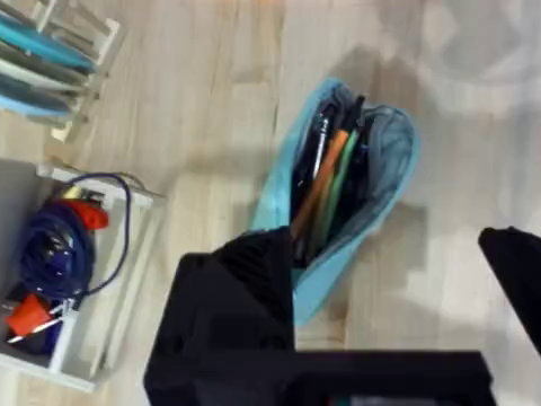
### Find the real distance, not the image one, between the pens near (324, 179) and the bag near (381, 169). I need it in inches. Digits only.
2.0

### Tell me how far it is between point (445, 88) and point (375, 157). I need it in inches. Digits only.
4.5

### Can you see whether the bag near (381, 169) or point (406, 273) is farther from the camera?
point (406, 273)

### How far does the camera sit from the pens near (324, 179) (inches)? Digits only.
14.0

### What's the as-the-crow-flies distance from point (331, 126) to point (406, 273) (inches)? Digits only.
6.3

